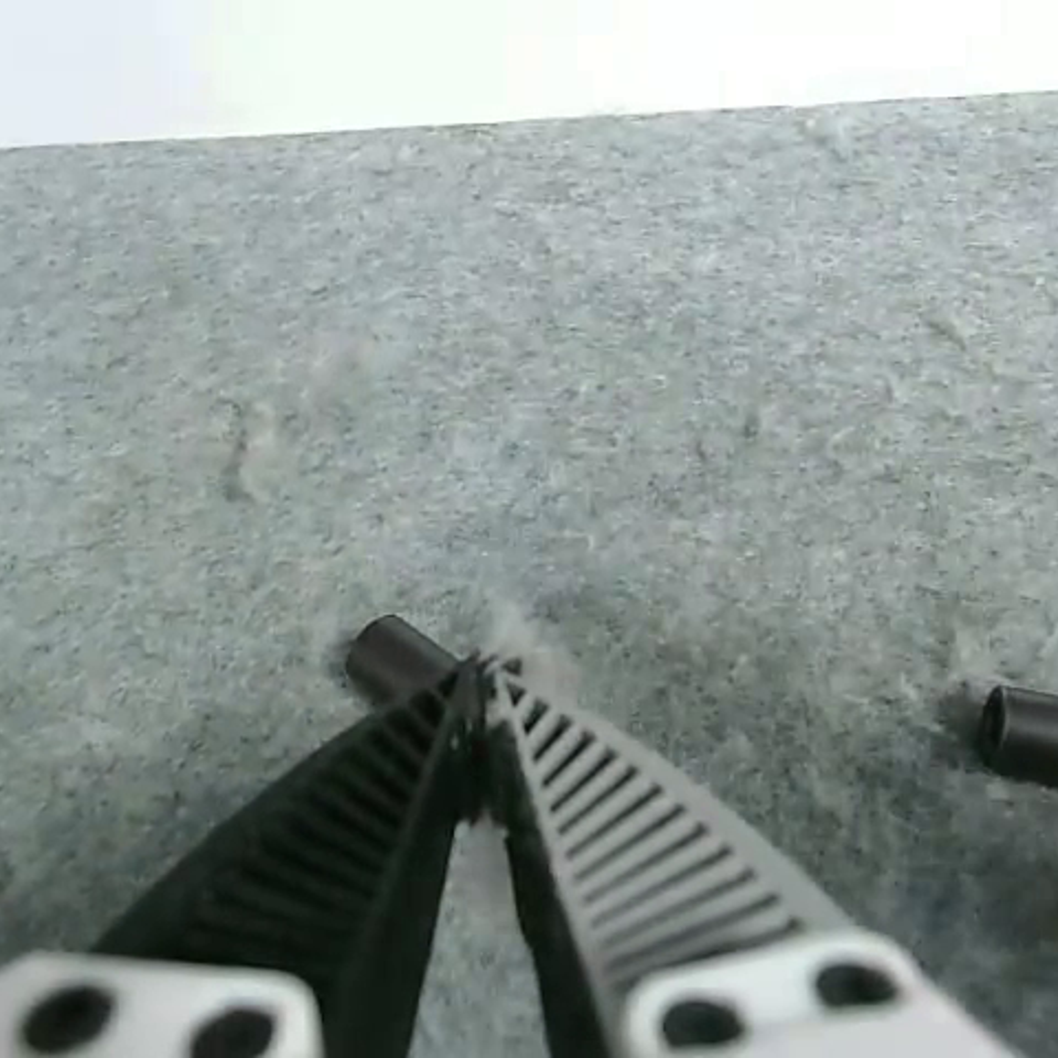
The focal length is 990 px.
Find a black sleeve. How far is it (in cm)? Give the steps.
Location: (397, 655)
Endpoints: (364, 697), (425, 636)
Apparent span = √((425 - 364)² + (697 - 636)²) = 86 px
Real span ≈ 1.9 cm
Distance = focal length × real span / apparent span = 990 × 1.9 / 86 = 21.9 cm
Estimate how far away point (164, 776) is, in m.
0.213
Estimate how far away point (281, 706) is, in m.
0.223
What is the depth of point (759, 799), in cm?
20.3
